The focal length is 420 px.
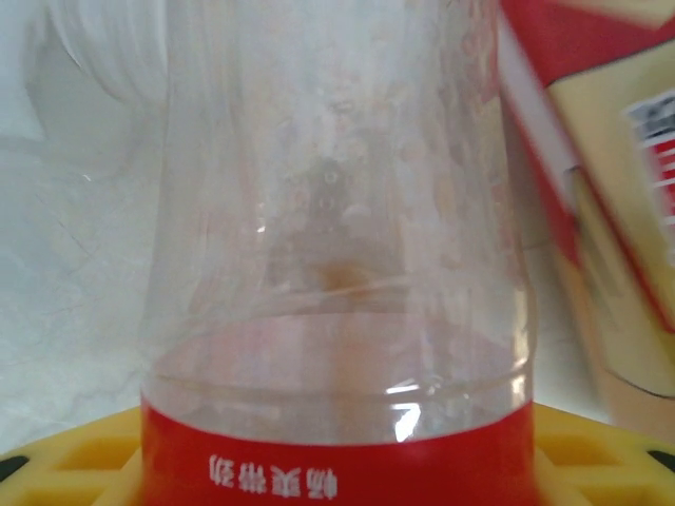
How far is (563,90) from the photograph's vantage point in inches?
3.16

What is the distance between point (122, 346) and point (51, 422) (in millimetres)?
34

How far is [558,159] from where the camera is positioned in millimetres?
85

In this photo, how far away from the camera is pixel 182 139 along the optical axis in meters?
0.136

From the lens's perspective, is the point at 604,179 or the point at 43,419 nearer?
the point at 604,179

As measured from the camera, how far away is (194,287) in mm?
140

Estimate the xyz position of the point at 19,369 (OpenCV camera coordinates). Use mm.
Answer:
(-100, 37, 132)

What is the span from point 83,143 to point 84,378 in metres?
0.075

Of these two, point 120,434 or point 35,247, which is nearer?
point 120,434

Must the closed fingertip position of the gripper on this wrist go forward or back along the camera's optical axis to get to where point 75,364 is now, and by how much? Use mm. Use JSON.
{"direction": "forward", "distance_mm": 39}

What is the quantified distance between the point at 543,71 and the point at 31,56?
149 mm

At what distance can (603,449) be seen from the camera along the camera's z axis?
63 millimetres

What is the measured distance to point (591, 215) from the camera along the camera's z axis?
8.1 cm

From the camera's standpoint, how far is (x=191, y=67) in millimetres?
135

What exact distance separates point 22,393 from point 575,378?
176 millimetres

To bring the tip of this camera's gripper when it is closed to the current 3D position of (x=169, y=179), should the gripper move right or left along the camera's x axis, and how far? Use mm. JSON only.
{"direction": "left", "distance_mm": 53}

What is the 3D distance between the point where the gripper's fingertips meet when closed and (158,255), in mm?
77

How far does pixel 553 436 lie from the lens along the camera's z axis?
6.6 cm

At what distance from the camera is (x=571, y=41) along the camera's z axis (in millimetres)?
78

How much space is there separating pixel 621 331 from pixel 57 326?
0.152 metres

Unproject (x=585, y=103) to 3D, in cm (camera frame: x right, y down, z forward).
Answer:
(4.8, -2.9, 7.8)

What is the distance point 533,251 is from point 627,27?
0.230 ft

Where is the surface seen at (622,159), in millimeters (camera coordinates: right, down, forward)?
(53, -17, 75)

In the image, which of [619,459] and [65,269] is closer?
[619,459]

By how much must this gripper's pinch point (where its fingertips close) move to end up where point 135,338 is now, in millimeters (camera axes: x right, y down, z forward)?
(-63, -8, 38)
